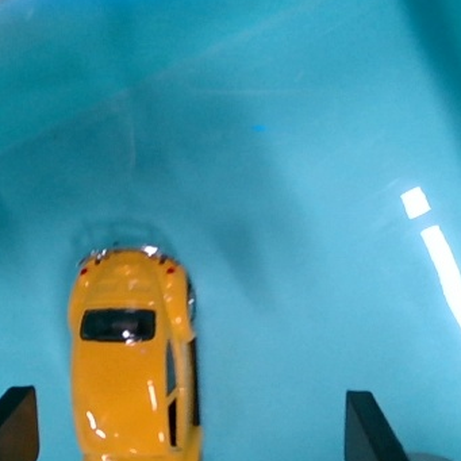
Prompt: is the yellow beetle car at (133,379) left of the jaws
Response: yes

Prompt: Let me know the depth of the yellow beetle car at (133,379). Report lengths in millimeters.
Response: ~182 millimeters

